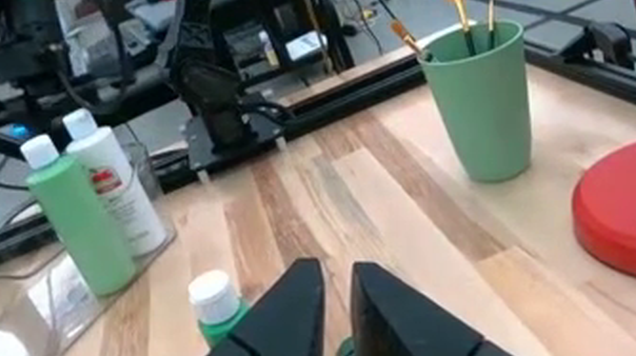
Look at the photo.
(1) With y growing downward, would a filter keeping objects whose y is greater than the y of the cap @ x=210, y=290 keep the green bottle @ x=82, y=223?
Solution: no
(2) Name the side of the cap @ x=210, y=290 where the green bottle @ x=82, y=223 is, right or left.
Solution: left
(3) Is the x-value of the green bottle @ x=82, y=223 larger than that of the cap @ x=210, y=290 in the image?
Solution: no
